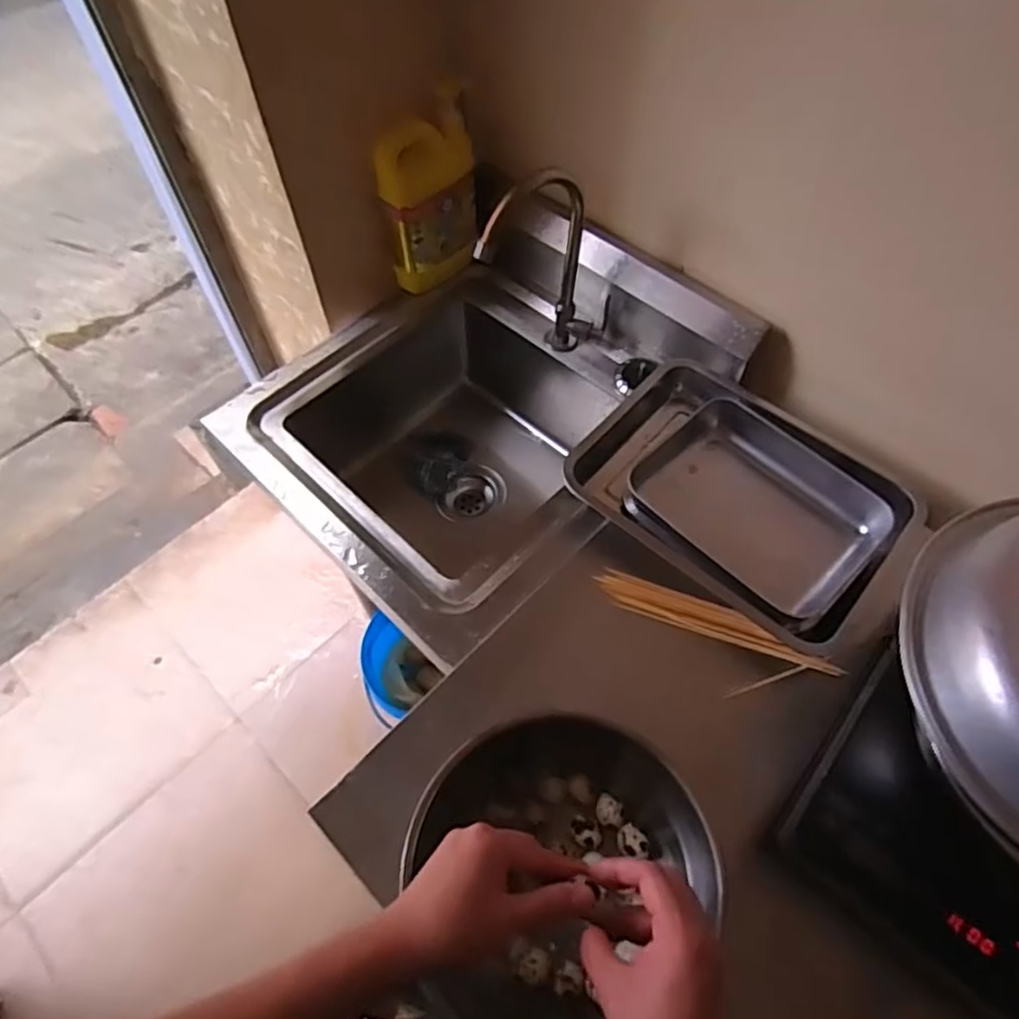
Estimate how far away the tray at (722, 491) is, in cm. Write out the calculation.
Edge pixels: (602, 422), (890, 609)
Actual span ≈ 40.9 cm
Apparent span = √((890 − 602)² + (609 − 422)²) = 343 px
Focal length ≈ 670 px
Depth = focal length × actual span ÷ apparent span = 670 × 40.9 ÷ 343 = 79.9 cm
